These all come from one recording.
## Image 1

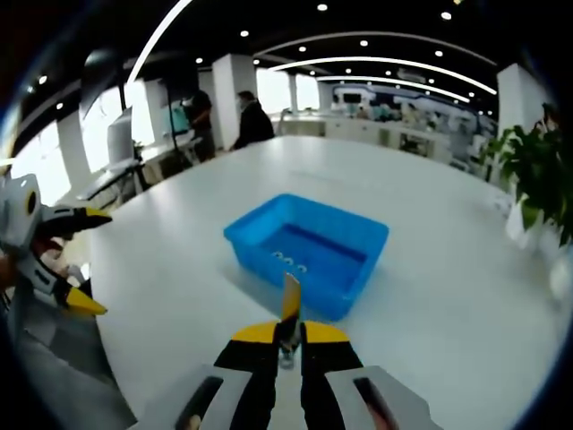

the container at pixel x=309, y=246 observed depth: 26.4 centimeters
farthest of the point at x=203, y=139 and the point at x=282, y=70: the point at x=282, y=70
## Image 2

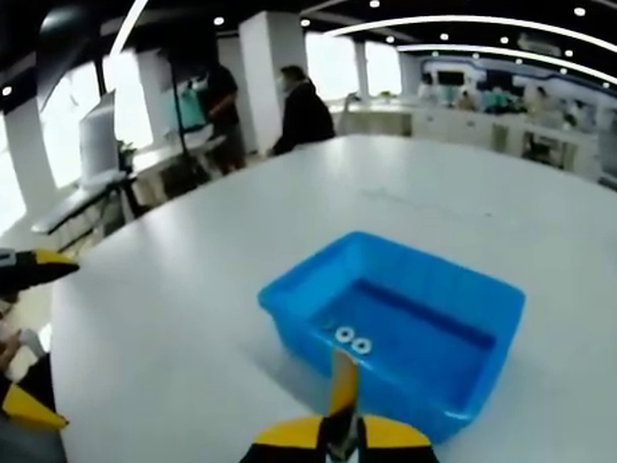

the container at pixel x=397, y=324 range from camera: 22.3 centimeters
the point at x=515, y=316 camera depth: 15.0 centimeters
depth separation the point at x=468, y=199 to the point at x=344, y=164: 26.4 centimeters
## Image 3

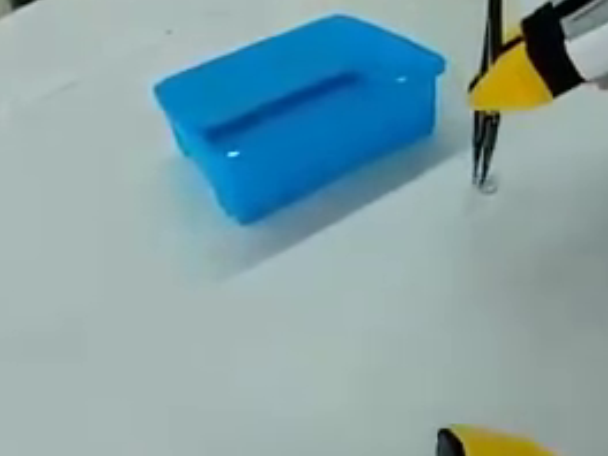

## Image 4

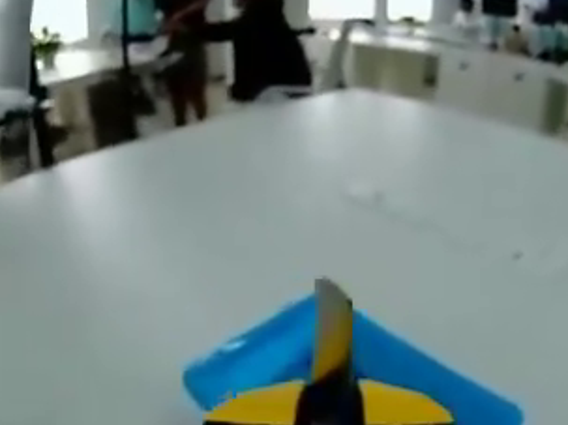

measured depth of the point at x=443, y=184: 56.0 centimeters
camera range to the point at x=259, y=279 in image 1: 22.7 centimeters
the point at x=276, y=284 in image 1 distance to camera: 21.1 centimeters
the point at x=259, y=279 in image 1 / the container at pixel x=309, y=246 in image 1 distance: 8.4 centimeters
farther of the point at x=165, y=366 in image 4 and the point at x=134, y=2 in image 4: the point at x=134, y=2 in image 4
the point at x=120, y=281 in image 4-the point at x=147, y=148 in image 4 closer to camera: the point at x=120, y=281 in image 4
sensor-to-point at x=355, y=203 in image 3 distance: 29.2 centimeters
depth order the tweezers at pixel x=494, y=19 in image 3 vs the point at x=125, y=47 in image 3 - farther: the point at x=125, y=47 in image 3
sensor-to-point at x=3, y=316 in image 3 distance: 25.5 centimeters
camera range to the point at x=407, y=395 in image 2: 12.6 centimeters
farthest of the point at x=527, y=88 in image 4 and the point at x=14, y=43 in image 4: the point at x=527, y=88 in image 4
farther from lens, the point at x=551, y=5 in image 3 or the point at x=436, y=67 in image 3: the point at x=436, y=67 in image 3
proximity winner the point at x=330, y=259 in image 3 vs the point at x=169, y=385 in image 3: the point at x=169, y=385 in image 3
